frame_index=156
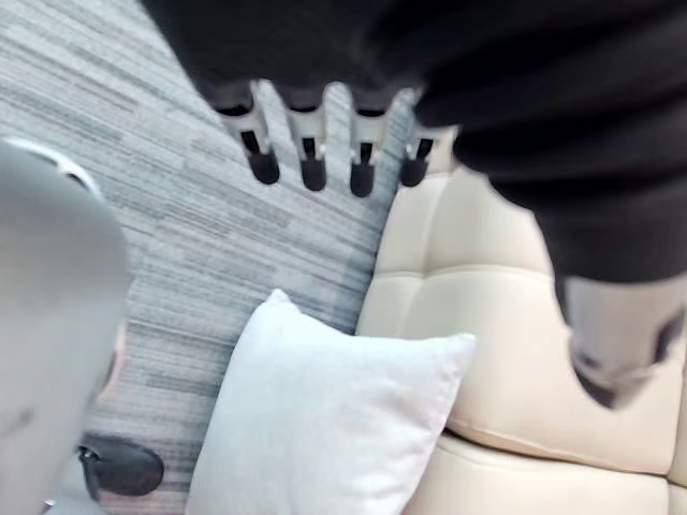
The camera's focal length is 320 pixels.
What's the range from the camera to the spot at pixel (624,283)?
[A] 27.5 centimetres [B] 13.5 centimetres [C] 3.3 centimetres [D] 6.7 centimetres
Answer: D
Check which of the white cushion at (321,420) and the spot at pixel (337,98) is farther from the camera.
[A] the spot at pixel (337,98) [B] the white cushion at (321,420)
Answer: A
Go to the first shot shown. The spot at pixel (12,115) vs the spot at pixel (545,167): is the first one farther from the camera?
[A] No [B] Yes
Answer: B
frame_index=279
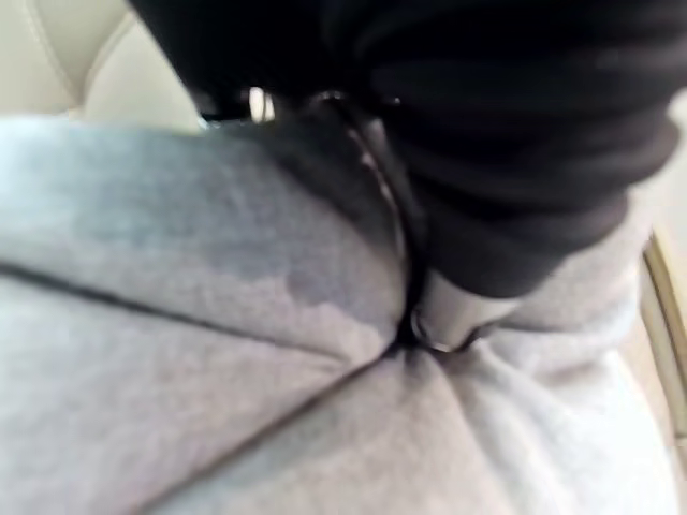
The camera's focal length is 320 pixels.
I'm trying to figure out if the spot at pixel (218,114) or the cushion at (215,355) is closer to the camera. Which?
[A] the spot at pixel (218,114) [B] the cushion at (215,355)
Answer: B
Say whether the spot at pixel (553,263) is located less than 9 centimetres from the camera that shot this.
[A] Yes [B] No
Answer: A
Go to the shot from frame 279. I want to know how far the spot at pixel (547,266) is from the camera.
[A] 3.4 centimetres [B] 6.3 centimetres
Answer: B
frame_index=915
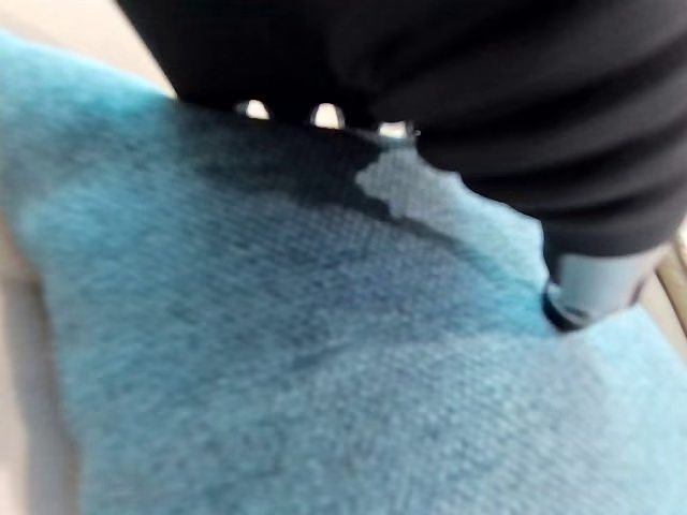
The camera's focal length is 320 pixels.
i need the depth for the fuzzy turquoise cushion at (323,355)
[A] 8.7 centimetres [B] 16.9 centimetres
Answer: A
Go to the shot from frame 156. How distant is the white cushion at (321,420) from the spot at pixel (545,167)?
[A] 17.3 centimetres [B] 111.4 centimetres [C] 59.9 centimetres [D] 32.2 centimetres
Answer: D
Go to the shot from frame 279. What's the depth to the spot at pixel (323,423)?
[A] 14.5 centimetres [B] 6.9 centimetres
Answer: B
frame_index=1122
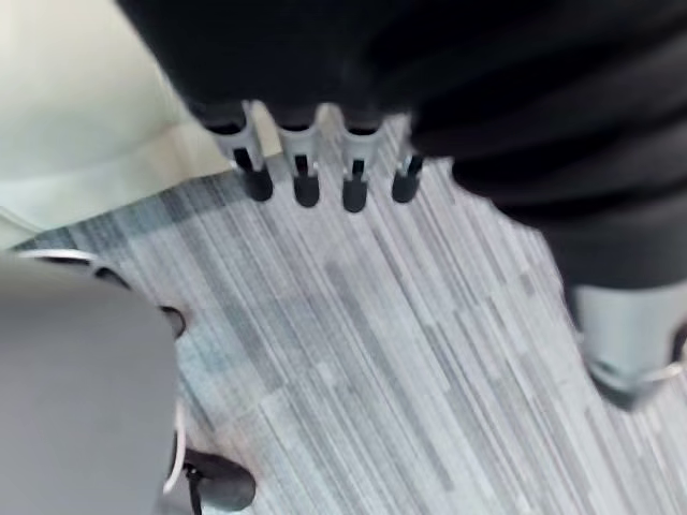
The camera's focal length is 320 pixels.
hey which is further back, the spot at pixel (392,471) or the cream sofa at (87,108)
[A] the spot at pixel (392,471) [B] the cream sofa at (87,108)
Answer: A
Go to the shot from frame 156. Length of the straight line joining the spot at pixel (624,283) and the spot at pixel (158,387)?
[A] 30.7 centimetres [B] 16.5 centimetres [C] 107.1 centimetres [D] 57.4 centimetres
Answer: D
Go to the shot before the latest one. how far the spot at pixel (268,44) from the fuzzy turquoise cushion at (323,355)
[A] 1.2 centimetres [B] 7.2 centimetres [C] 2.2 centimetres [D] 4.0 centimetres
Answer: B
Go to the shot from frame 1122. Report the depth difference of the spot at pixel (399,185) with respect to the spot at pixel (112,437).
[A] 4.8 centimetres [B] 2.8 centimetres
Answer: A
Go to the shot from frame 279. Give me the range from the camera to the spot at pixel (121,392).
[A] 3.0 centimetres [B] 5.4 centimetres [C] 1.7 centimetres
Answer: B
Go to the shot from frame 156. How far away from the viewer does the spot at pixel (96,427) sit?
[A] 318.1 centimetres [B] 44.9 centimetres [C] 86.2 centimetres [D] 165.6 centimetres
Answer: B
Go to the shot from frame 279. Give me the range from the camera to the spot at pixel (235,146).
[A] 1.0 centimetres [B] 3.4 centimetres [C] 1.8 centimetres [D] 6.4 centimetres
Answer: D
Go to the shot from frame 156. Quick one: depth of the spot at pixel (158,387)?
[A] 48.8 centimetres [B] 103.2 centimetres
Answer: A
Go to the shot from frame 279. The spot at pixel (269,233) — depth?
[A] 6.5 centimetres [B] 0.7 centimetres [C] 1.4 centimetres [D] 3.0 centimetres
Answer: A
